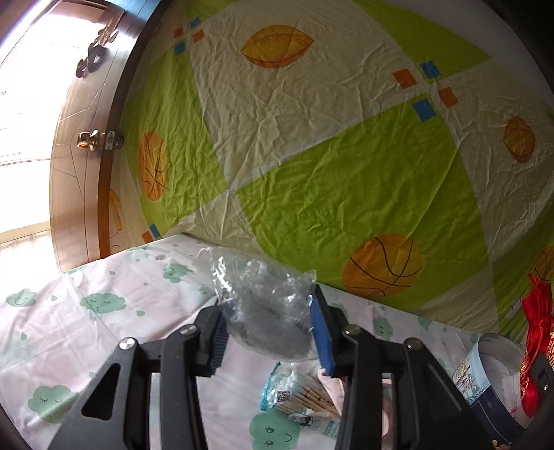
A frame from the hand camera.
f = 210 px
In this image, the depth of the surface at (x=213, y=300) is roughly 0.285 m.
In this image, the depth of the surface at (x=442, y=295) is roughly 0.318 m.
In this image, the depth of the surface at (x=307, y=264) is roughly 0.386 m.
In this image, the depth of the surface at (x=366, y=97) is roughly 0.267 m.
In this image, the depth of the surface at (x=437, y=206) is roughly 0.271 m.
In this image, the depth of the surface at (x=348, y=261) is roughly 0.352 m.
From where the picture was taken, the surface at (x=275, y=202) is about 0.365 m away.
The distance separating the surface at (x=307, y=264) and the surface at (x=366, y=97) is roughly 0.320 m.
